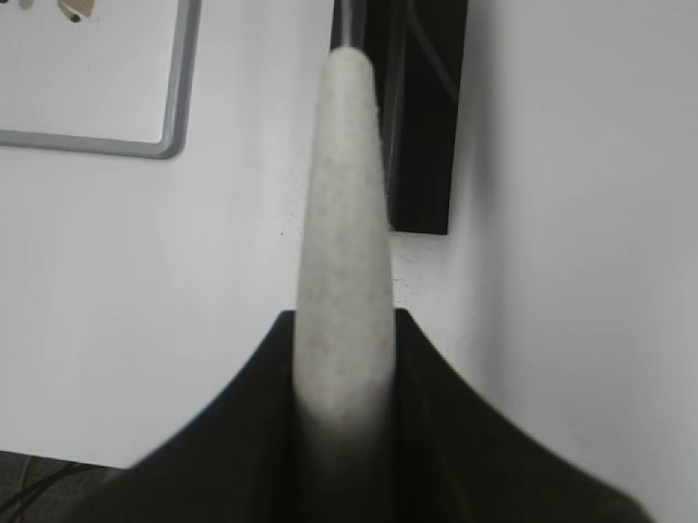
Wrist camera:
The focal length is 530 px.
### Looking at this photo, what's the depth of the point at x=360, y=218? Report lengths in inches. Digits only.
3.7

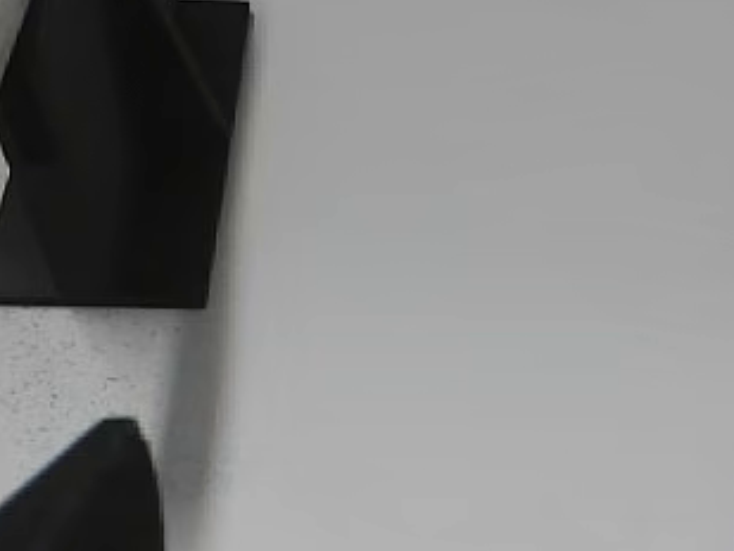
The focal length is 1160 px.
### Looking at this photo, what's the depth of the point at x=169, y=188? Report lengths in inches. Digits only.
17.4

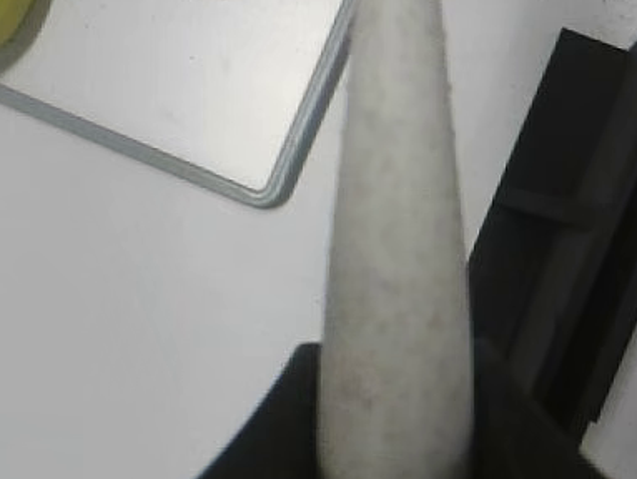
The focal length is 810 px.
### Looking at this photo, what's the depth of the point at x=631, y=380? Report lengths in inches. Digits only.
13.7

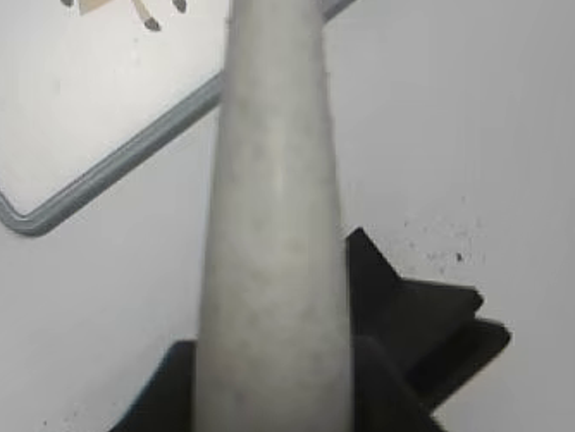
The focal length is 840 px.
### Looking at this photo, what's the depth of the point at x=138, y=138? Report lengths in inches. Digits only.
14.9

